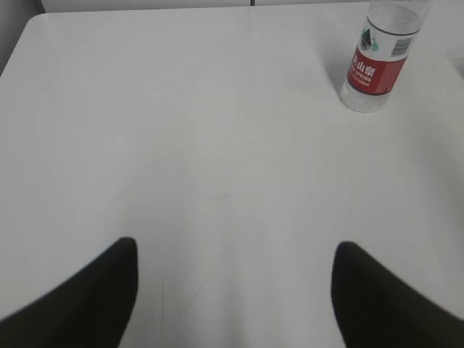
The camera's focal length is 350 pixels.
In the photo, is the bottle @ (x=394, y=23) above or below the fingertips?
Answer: Above
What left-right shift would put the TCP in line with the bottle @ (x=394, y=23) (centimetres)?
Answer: Right: 16.2 cm
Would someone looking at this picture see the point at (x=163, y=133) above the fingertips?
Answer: Yes
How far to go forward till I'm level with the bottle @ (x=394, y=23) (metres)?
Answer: About 0.300 m
